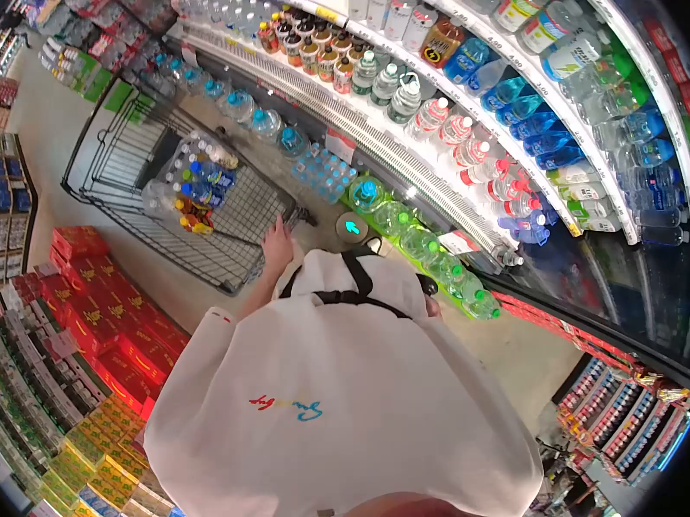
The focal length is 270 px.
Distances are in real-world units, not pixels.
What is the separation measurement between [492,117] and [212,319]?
0.902m

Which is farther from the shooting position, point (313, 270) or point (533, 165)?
point (533, 165)

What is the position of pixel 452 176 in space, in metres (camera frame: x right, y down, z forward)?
(0.474, -0.348, 1.044)

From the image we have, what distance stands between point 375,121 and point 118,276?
6.217ft

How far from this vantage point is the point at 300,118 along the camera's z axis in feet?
3.843

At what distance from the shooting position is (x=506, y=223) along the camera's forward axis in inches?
41.38

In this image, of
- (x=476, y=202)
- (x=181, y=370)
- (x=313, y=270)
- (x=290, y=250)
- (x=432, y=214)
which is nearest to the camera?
(x=181, y=370)

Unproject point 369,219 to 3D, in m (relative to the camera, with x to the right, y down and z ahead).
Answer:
(0.134, -0.209, 1.403)

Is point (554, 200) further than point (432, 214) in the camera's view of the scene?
No

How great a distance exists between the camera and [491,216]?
1071 millimetres

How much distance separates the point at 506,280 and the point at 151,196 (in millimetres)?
1627

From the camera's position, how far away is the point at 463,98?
65.6cm

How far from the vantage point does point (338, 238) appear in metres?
1.488

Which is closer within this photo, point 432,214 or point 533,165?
point 533,165

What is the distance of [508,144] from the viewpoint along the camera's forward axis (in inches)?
26.96

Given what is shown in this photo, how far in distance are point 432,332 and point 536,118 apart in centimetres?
65.8

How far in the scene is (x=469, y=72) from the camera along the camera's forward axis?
0.549 meters

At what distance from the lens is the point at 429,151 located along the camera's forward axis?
103.0cm

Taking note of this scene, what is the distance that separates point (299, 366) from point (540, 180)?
36.28 inches

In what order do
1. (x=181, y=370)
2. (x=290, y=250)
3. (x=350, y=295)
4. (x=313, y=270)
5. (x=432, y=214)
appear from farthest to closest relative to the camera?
(x=432, y=214), (x=290, y=250), (x=313, y=270), (x=350, y=295), (x=181, y=370)

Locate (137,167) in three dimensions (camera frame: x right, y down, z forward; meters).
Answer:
(-0.760, -0.328, 0.707)

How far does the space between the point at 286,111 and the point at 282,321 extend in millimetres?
1207

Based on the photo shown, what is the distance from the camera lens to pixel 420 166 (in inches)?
42.94
